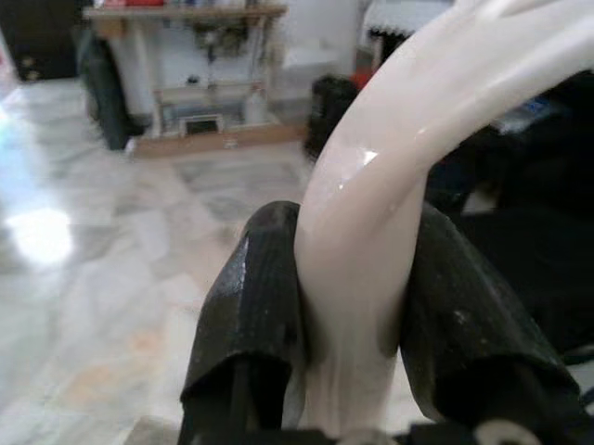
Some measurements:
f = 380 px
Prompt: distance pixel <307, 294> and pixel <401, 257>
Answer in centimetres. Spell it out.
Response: Two centimetres.

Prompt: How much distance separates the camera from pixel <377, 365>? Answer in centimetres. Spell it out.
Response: Seven centimetres.

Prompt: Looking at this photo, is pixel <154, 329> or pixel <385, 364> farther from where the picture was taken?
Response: Pixel <154, 329>.

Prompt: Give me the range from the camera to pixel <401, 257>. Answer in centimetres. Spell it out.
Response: Six centimetres.

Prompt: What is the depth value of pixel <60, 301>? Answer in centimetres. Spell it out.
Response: One hundred eleven centimetres.

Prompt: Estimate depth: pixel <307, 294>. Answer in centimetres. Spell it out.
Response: Seven centimetres.

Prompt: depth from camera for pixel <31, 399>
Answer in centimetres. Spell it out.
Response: Eighty-seven centimetres.

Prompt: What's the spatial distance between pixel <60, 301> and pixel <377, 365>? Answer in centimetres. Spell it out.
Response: One hundred twenty-eight centimetres.

